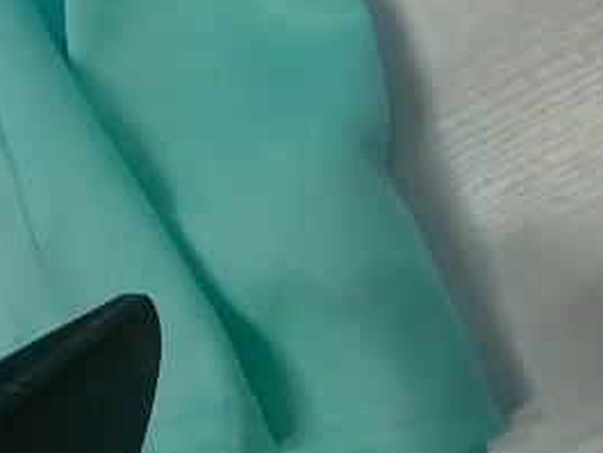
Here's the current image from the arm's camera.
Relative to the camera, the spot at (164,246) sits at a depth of 0.23m.
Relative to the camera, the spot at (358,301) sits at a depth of 0.21m.
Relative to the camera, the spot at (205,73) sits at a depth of 0.23m.
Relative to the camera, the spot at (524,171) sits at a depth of 0.19m.
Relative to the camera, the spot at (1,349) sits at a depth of 0.28m.
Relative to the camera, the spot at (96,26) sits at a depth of 0.24m.
